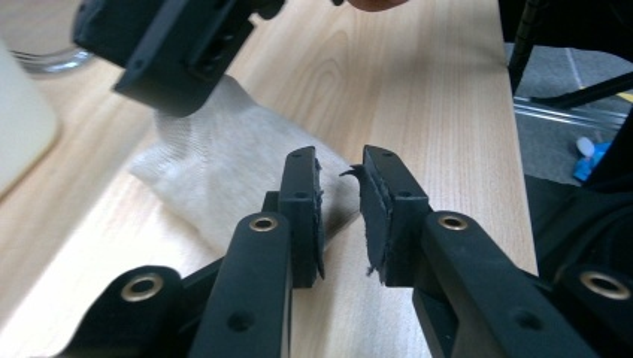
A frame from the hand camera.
Operator: i need the depth for pixel (481, 75)
a: 213mm b: 114mm
Robot: a
Operator: How far away does pixel (469, 143) sit from the point where this was shot?
a: 327mm b: 179mm
Robot: b
Operator: Distance to pixel (102, 120) exceeds distance to pixel (18, 193) by how much?
a: 46mm b: 71mm c: 29mm
Robot: c
Operator: How far from the camera would you say pixel (151, 109) is?
a: 65mm b: 38mm c: 111mm d: 190mm
Robot: d
Operator: Distance from pixel (151, 109) to pixel (102, 120), in mm?
Robot: 27mm
Operator: how far apart pixel (469, 143) and pixel (597, 70)
a: 1841mm b: 1203mm
Robot: b
Operator: Pixel (344, 126) — depth?
a: 185mm b: 127mm c: 269mm
Robot: a
Operator: Could you work out the distance between pixel (18, 193) and pixel (481, 75)?
a: 271mm b: 547mm
Robot: a
